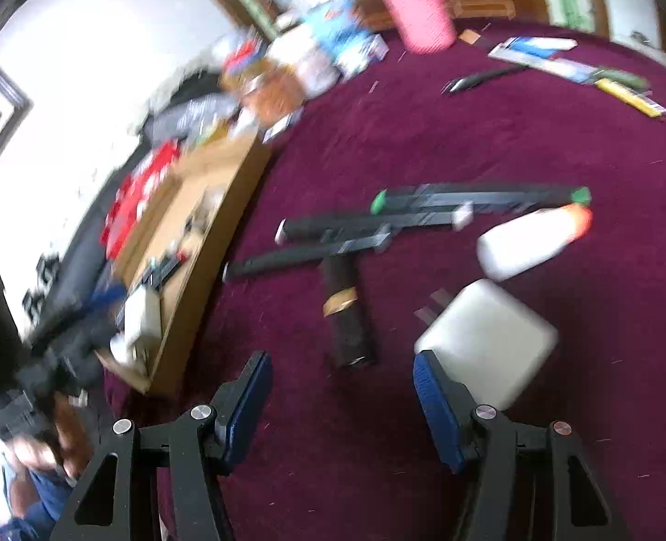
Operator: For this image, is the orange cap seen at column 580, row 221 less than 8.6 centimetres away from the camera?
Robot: no
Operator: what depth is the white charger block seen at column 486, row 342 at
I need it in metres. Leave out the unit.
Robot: 0.107
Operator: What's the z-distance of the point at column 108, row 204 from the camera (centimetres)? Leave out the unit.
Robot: 96.2
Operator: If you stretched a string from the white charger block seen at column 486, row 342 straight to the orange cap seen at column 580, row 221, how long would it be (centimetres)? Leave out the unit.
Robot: 9.4
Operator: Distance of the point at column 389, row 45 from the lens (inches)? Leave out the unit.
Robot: 15.5
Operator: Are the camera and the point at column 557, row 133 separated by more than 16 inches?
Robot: no
